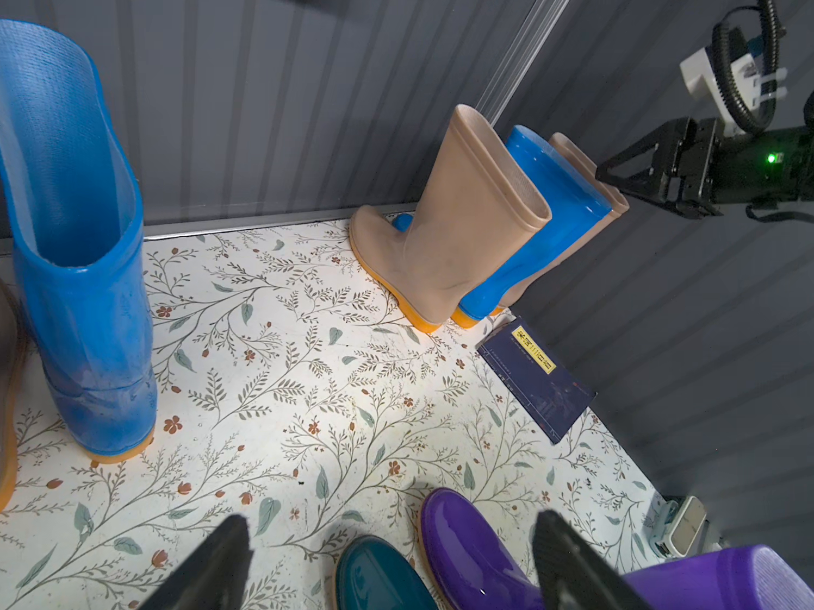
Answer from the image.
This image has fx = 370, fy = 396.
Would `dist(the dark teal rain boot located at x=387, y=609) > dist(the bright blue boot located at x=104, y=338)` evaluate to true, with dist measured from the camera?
yes

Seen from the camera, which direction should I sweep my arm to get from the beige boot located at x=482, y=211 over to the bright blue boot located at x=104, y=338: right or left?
left

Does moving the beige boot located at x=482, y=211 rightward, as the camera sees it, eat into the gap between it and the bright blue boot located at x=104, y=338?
no

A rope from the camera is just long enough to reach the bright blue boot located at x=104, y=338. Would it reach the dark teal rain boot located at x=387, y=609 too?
no

